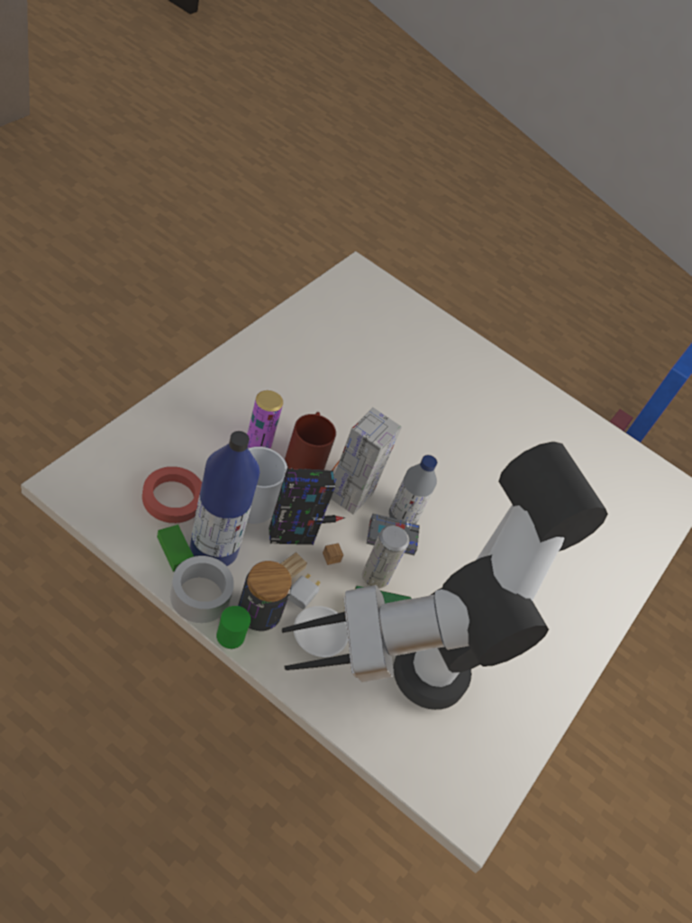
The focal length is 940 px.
Calculate the distance from the can at <264, 419> to the bowl at <323, 635>. Tell me briefly. -> Approximately 0.4 m.
Calculate the distance from pixel <204, 574> to the mug at <314, 434>. Tell me briefly. -> Approximately 0.4 m.
Calculate the distance from pixel <578, 76> to pixel <141, 610>. Tell me briefly. -> Approximately 3.0 m.
Calculate the distance from pixel <79, 648> to pixel <173, 554>. Tell me briefly. -> Approximately 0.8 m.
